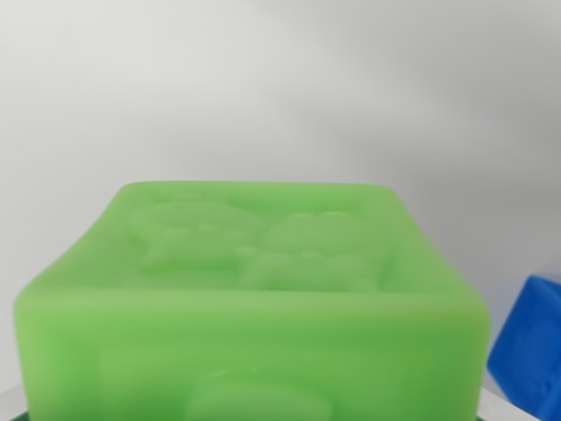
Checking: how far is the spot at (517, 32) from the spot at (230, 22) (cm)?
12.4 centimeters
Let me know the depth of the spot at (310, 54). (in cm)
24.2 centimeters
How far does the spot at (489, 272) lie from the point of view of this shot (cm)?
27.4 centimeters
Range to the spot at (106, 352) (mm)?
74 millimeters
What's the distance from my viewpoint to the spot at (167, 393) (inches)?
3.0 inches
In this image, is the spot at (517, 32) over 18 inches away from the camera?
No
